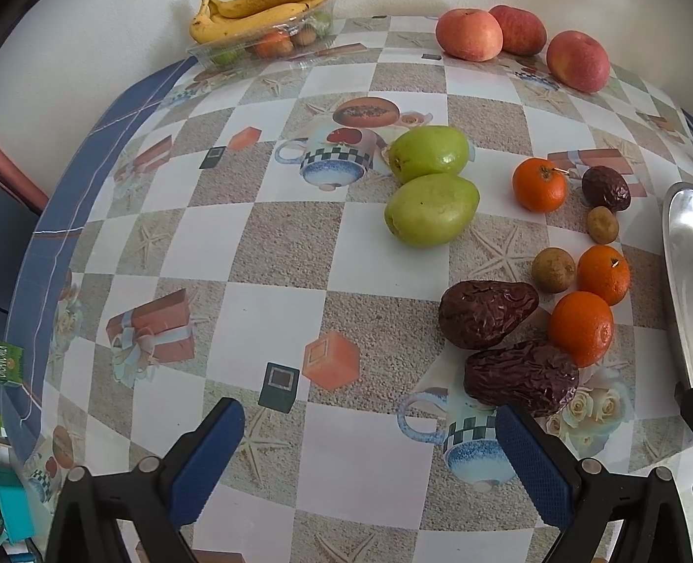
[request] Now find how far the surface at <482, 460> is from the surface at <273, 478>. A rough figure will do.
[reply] Roughly 11 centimetres in a straight line.
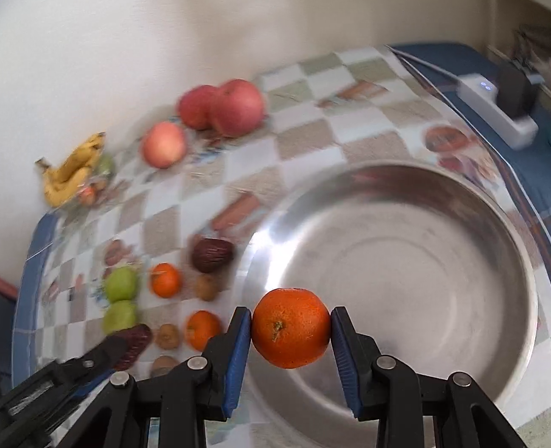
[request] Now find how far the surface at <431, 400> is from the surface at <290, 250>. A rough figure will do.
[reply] Roughly 17 centimetres in a straight line.
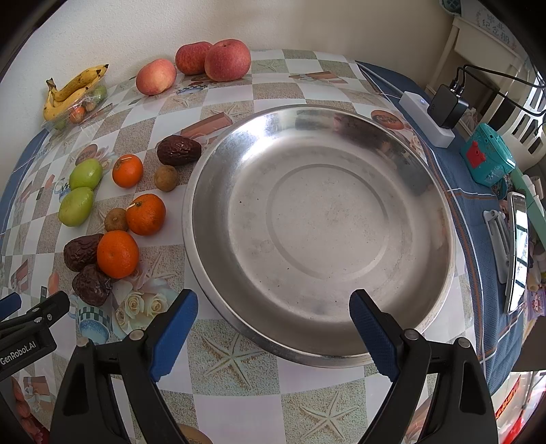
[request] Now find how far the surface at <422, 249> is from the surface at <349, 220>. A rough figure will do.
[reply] Roughly 8 centimetres in a straight line.
